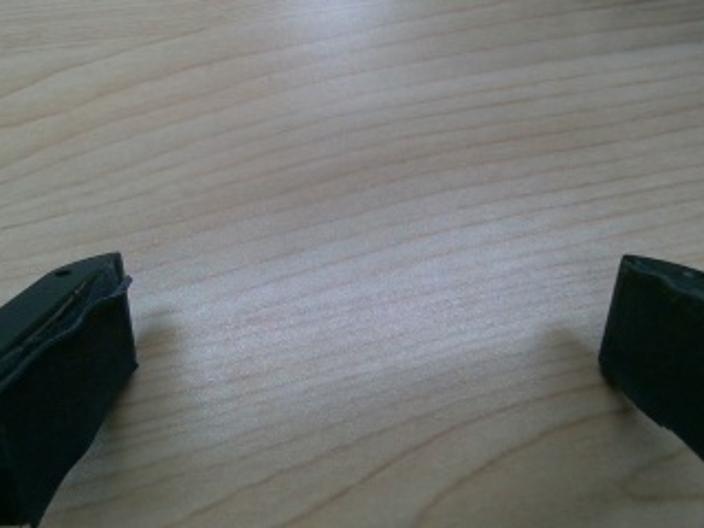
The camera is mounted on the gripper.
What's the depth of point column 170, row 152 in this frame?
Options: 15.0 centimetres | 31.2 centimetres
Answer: 15.0 centimetres
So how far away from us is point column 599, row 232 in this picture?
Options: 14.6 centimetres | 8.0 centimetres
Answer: 14.6 centimetres
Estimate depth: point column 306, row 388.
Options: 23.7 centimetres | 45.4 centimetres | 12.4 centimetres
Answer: 12.4 centimetres
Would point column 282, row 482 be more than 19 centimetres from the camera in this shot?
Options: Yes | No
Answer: No
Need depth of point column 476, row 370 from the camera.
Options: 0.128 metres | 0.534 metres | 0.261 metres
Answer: 0.128 metres
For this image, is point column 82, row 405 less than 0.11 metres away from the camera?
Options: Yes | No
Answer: Yes
